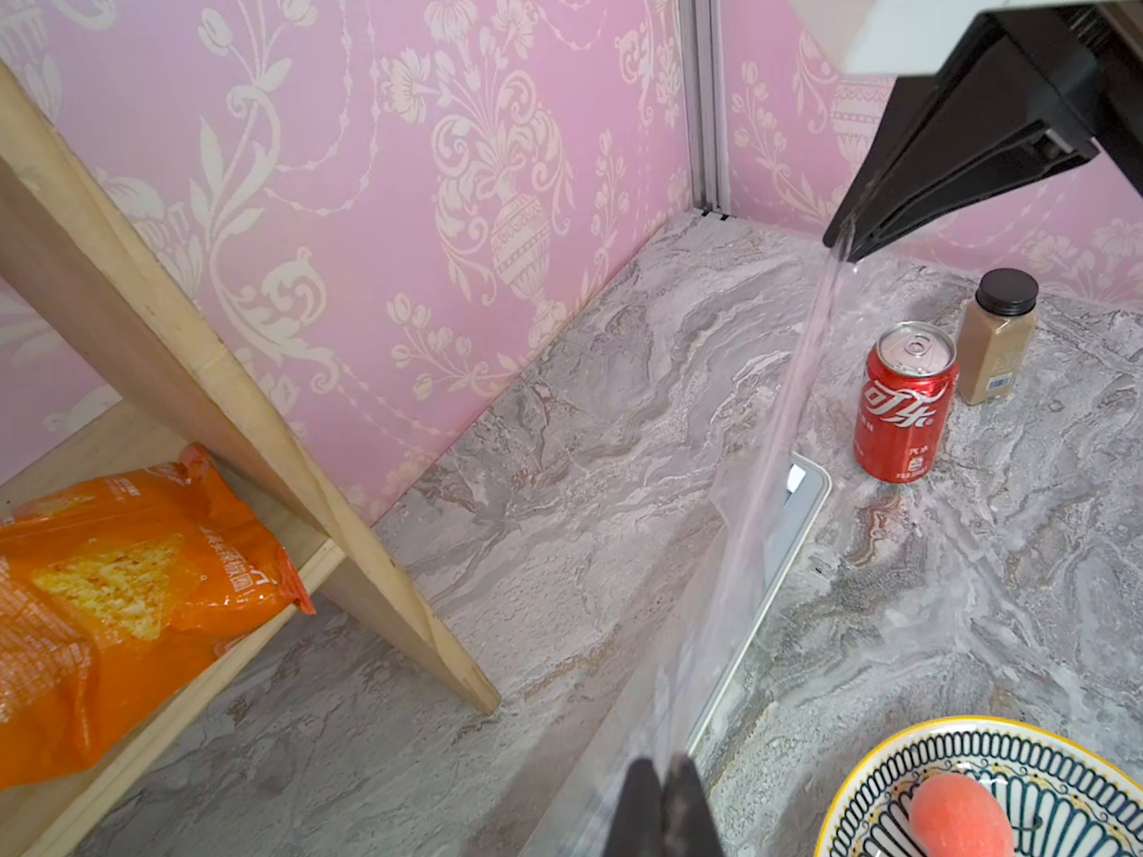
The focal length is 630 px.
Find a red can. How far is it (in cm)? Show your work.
Position in the image: (914, 366)
Edge pixels: (884, 481), (924, 323)
Span in the image = √((924 − 884)² + (481 − 323)²) = 163 px
True span ≈ 12.0 cm
Distance from the camera = focal length × true span ÷ span in the image = 630 × 12.0 ÷ 163 = 46.4 cm
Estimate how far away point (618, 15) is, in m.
0.637
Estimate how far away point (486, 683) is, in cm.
42.1
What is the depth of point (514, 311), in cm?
64.6
